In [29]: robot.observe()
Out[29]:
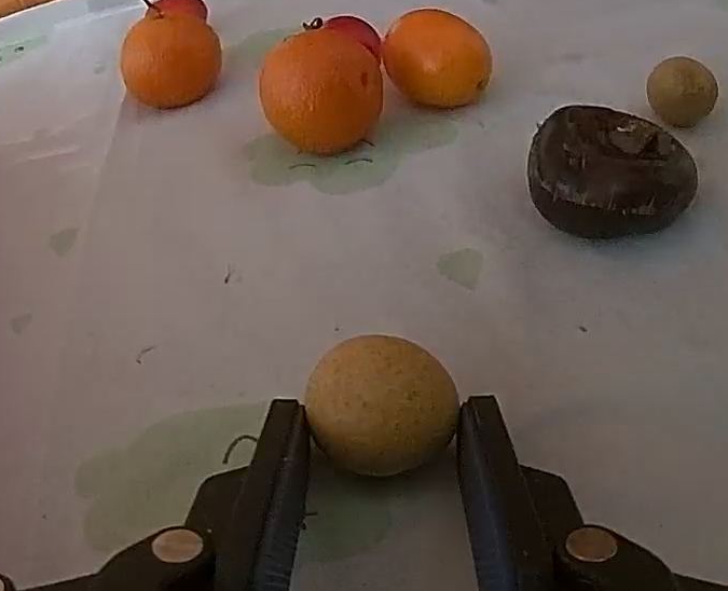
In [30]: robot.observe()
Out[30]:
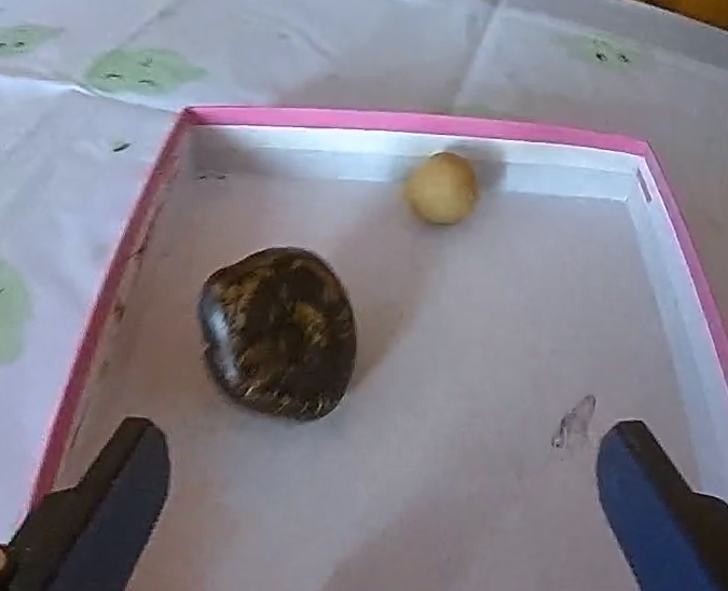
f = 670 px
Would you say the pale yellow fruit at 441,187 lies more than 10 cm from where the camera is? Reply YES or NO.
YES
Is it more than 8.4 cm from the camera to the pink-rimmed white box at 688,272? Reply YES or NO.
YES
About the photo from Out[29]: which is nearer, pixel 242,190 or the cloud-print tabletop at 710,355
cloud-print tabletop at 710,355
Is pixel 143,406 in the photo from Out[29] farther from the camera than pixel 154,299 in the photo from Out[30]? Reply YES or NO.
NO
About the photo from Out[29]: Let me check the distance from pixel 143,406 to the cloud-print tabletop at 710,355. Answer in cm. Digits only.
12.5
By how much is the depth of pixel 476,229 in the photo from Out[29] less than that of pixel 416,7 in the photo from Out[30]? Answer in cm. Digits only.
19.4
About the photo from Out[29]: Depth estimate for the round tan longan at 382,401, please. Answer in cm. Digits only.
10.8
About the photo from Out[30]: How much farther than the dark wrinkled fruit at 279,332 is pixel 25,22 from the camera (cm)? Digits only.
17.4
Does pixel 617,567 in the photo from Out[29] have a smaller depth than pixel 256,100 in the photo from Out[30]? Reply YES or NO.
YES
